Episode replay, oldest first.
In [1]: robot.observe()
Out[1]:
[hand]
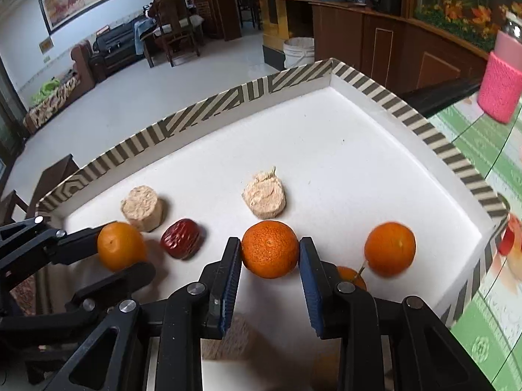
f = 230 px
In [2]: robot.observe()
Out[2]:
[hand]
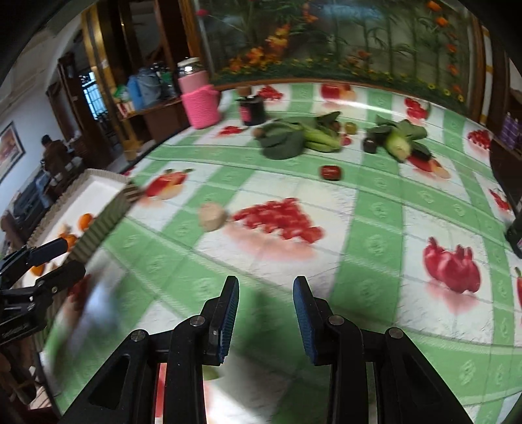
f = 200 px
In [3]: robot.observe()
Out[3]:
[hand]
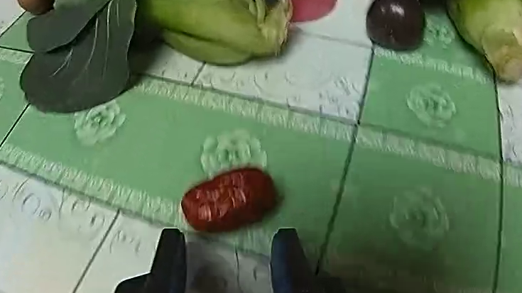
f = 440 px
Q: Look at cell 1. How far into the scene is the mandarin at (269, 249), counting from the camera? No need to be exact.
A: about 0.11 m
